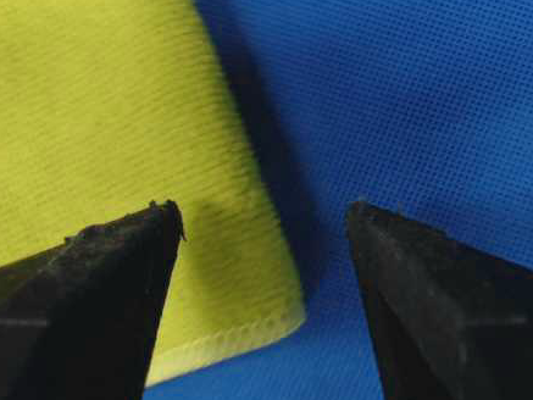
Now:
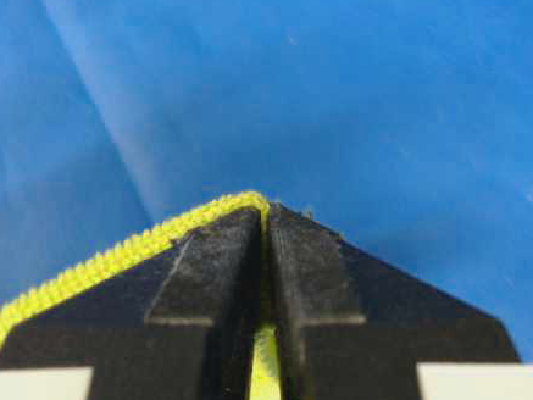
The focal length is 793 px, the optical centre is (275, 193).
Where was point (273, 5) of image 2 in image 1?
out of view
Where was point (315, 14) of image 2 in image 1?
out of view
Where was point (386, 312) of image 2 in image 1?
on the gripper
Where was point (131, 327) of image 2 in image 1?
on the gripper
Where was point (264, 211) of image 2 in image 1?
on the gripper
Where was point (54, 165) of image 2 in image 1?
out of view
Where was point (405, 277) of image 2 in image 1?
on the gripper
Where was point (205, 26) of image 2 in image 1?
out of view
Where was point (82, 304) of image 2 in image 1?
on the gripper
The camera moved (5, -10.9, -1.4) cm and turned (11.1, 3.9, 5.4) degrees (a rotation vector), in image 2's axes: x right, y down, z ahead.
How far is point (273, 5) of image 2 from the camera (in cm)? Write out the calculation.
Same point in image 1: out of view, so can't triangulate
Estimated depth ≈ 26.8 cm
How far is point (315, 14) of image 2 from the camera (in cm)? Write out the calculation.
Same point in image 1: out of view, so can't triangulate
Estimated depth ≈ 26.8 cm
